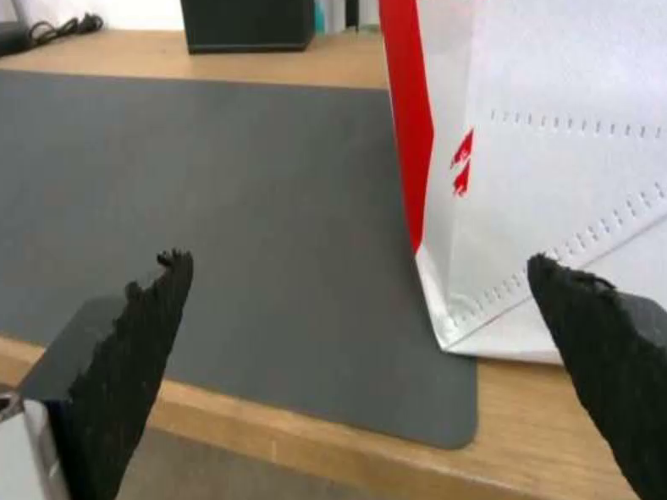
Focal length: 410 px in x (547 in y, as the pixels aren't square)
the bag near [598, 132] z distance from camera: 6.6 in
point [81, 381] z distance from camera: 2.9 in
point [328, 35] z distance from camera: 30.0 in
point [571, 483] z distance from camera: 7.2 in
